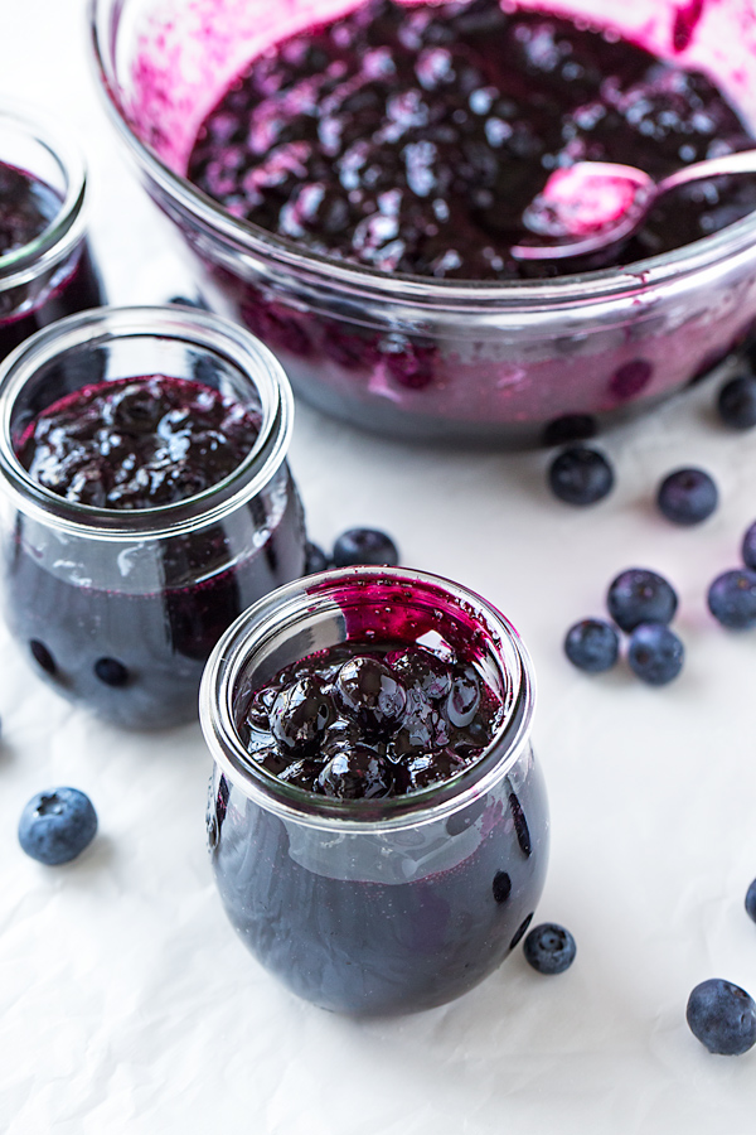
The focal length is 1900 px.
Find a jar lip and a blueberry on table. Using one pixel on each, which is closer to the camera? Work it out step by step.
Jar lip: at (348, 809), depth ~ 34.6 cm
Blueberry on table: at (57, 825), depth ~ 42.7 cm
Depths: 34.6 < 42.7
Closer to the camera: jar lip
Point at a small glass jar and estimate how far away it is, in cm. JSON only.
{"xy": [393, 851], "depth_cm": 35.6}
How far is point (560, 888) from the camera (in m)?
0.430
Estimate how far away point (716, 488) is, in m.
0.500
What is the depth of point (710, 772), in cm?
45.0
